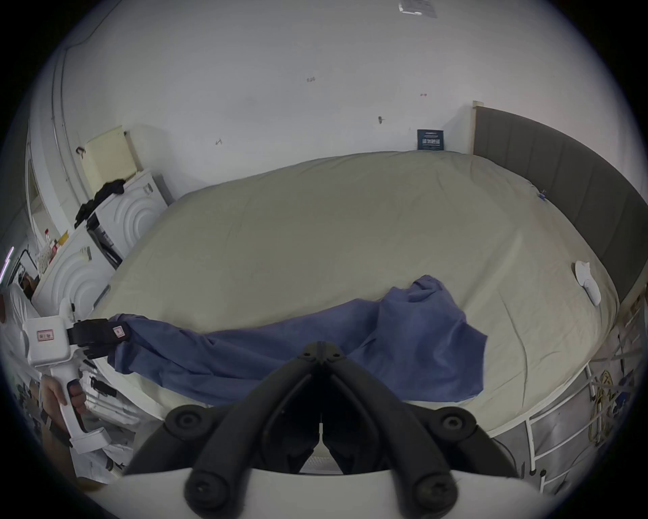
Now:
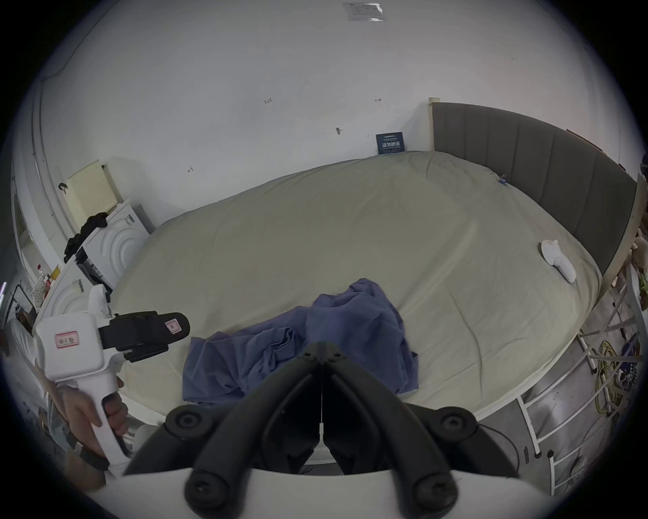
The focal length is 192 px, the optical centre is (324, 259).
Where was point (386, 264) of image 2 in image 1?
[444, 263]
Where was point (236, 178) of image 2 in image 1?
[267, 155]
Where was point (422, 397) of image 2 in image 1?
[479, 402]
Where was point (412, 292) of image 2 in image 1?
[471, 295]
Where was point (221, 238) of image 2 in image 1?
[253, 214]
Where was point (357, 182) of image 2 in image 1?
[402, 174]
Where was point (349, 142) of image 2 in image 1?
[390, 133]
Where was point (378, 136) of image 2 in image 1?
[419, 131]
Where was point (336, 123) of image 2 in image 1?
[378, 112]
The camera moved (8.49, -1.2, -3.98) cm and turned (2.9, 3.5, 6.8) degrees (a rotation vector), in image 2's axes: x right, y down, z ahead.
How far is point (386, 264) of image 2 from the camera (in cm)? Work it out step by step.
Same point in image 1: (444, 263)
Lens distortion: too large to triangulate
Estimated depth ~ 37.9 cm
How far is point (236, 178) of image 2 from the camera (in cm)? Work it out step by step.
Same point in image 1: (267, 155)
Lens distortion: too large to triangulate
Estimated depth ~ 107.0 cm
